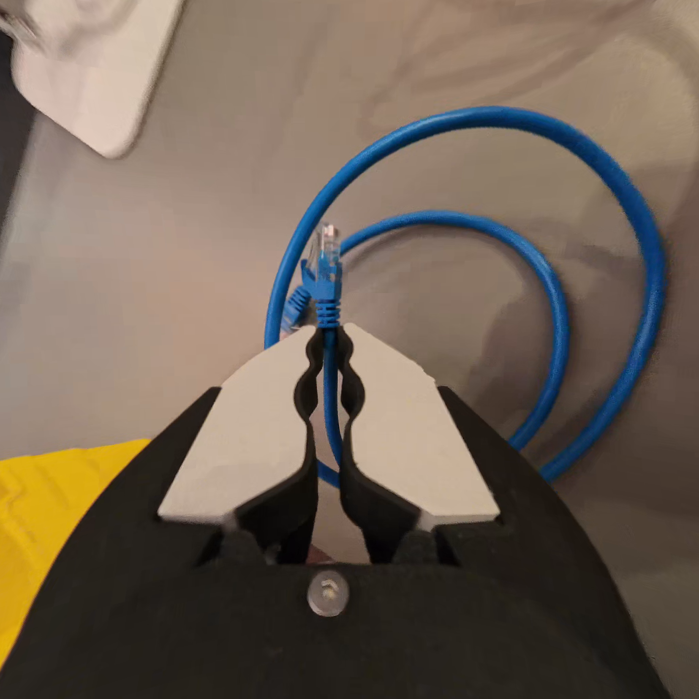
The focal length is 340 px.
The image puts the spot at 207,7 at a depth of 22.2 cm.
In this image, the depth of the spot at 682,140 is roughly 14.6 cm.
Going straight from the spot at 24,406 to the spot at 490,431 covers 42.8 cm.
